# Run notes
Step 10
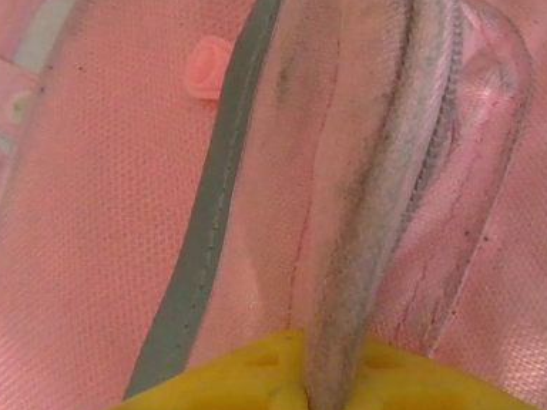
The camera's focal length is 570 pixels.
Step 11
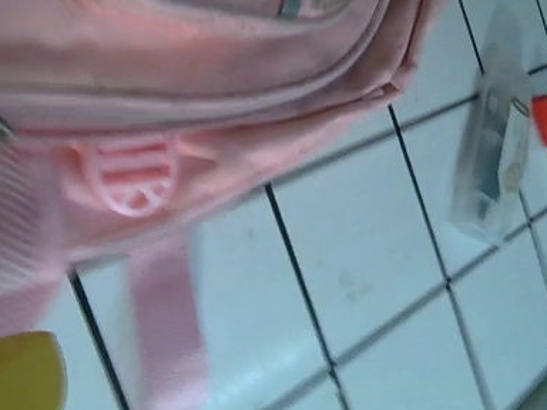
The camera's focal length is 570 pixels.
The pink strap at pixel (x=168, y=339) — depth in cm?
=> 25.0 cm
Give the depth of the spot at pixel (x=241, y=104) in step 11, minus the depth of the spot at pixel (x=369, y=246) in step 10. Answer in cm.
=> 14.6 cm
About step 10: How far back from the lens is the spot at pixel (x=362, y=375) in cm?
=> 7.7 cm
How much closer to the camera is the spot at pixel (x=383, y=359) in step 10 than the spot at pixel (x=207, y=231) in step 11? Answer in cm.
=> 18.2 cm
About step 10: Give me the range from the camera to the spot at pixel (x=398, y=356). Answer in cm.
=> 8.1 cm
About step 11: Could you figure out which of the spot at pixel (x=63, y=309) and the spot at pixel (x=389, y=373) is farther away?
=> the spot at pixel (x=389, y=373)
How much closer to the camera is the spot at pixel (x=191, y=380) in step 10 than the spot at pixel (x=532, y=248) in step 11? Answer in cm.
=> 32.3 cm
